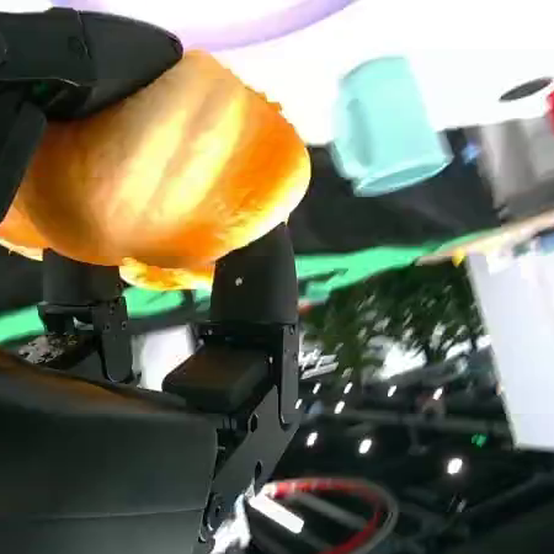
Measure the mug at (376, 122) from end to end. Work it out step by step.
Actual size ≈ 12.0 cm
Edge pixels: (352, 71), (407, 187)
Size in pixels = √((407 - 352)² + (187 - 71)²) = 128 px
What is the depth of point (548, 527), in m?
3.38
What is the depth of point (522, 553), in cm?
324.2
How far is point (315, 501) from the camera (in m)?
4.43
